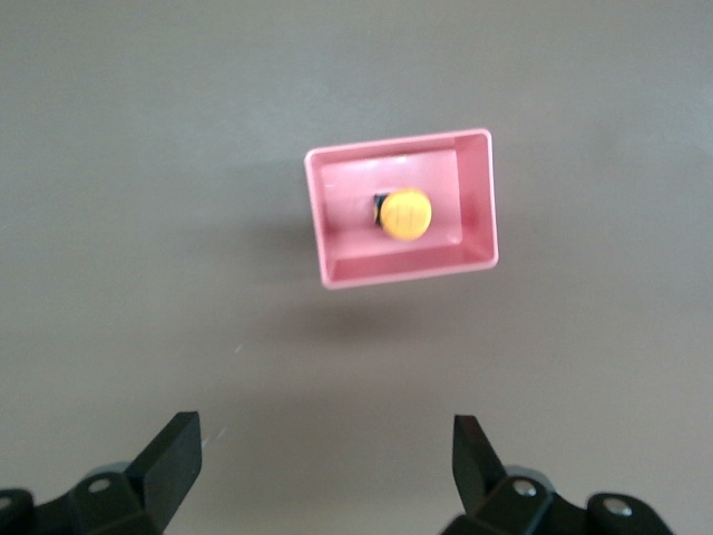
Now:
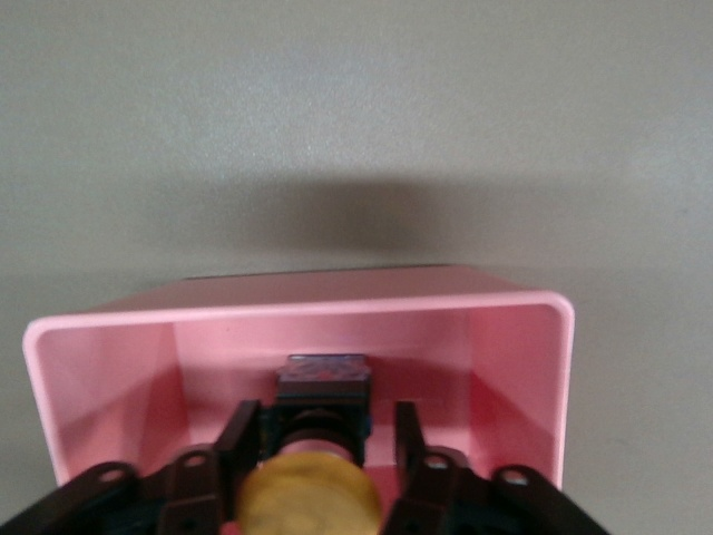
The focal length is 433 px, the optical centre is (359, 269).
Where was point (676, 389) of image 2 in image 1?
[557, 200]
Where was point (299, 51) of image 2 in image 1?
[373, 54]
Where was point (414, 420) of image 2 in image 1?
on the gripper
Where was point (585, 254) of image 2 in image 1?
[505, 136]
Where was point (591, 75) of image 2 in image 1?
[498, 55]
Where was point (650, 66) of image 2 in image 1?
[523, 49]
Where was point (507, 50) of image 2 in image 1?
[461, 47]
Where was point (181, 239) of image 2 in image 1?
[324, 141]
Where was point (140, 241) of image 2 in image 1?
[307, 144]
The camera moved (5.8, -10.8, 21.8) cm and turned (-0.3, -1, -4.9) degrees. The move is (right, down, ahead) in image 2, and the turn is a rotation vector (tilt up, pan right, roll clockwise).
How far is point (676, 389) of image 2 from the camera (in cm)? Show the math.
Same point in image 1: (557, 200)
Lens distortion: small
Corrected for the turn = (557, 200) rotated by (0.3, 1, 4.9) degrees = (572, 215)
Disparity in y = 215 - 389 = -174 px
Pixels from centre = 215 - 269 = -54 px
Depth = (focal length * move down - pixels from centre * move ahead) / disparity = (433 * (-10.8) - (-54) * 21.8) / (-174) = (-4676.4 - (-1177.2)) / (-174) = -3499.2 / (-174) = 20.1 cm
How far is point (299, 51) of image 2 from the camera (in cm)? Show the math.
Same point in image 1: (373, 54)
Lens distortion: small
Corrected for the turn = (373, 54) rotated by (0.3, 1, 4.9) degrees = (399, 53)
Disparity in x = 399 - 299 = 100 px
Pixels from centre = 399 - 359 = 40 px
Depth = (focal length * move right - pixels from centre * move ahead) / disparity = (433 * 5.8 - 40 * 21.8) / 100 = (2511.4 - 872) / 100 = 1639.4 / 100 = 16.4 cm
